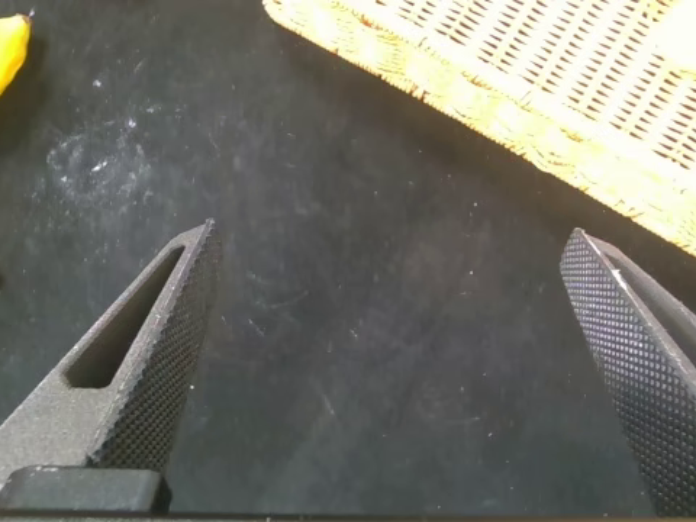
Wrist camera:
farther of the spot at pixel column 167, row 41 and the spot at pixel column 303, row 454: spot at pixel column 167, row 41
sensor-to-spot at pixel column 460, row 350 distance (cm): 26.8
the spot at pixel column 519, row 274 distance to camera (cm): 26.7
depth of the spot at pixel column 551, row 216 (cm): 26.8
camera depth of the spot at pixel column 535, row 110 (cm): 21.4
lens-to-spot at pixel column 77, row 322 distance (cm): 30.5
